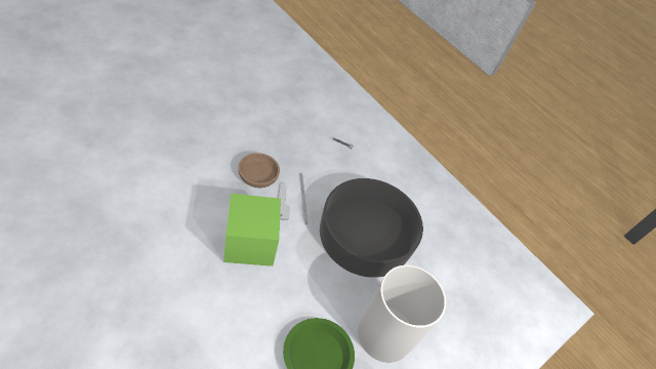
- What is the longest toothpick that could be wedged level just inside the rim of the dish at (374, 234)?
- 0.110 m.
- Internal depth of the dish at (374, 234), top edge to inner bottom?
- 0.032 m.
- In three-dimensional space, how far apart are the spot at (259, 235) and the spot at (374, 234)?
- 0.154 m.
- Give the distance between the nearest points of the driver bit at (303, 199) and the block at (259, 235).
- 0.035 m.
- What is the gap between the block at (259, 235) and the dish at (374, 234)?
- 0.050 m.
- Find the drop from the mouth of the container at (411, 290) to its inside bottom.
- 0.083 m.
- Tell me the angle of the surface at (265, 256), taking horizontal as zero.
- 90 degrees.
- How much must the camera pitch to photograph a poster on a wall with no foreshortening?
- 49 degrees.
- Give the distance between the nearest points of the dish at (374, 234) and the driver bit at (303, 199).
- 0.014 m.
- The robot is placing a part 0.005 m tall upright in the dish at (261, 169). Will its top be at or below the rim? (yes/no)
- Yes.
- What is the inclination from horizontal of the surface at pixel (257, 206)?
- 0 degrees.
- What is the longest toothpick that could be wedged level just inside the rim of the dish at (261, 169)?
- 0.046 m.
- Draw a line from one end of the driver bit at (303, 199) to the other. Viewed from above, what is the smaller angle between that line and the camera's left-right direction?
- 83 degrees.
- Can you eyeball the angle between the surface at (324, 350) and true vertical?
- 90 degrees.
